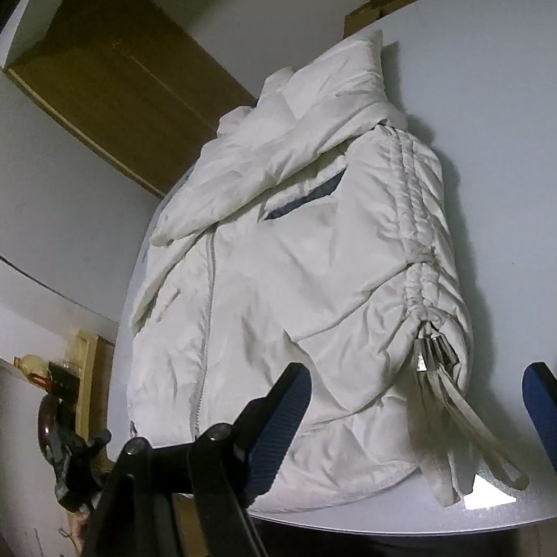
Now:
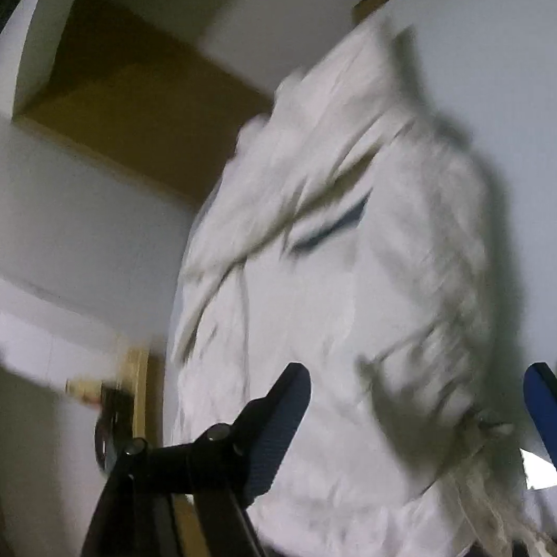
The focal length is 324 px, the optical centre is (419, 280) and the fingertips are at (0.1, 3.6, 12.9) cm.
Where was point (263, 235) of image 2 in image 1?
[243, 202]
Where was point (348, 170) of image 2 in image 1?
[330, 149]
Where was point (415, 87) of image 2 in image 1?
[391, 94]
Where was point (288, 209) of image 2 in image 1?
[271, 179]
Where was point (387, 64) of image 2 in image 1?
[375, 69]
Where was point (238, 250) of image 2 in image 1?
[216, 215]
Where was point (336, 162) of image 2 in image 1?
[321, 141]
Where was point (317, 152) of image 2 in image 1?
[305, 132]
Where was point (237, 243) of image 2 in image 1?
[216, 209]
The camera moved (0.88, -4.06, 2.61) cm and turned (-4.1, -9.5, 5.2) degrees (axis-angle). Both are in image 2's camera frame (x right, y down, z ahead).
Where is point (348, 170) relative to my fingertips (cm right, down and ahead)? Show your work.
Match in image 1: (330, 149)
Lens distortion: too large to triangulate
Depth ≈ 21.3 cm
Right of the camera ≈ -5.0 cm
Down from the camera ≈ -7.7 cm
Offset = (right, down, depth) - fingertips = (-5.0, -7.7, 21.3) - (0.1, 3.6, 12.9) = (-5.1, -11.3, 8.4) cm
Between the fingers? no
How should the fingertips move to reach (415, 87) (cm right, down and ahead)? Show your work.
Match in image 1: (391, 94)
Lens distortion: too large to triangulate
Depth ≈ 27.6 cm
Right of the camera ≈ -0.4 cm
Down from the camera ≈ -18.9 cm
Offset = (right, down, depth) - fingertips = (-0.4, -18.9, 27.6) - (0.1, 3.6, 12.9) = (-0.5, -22.5, 14.7) cm
Between the fingers? no
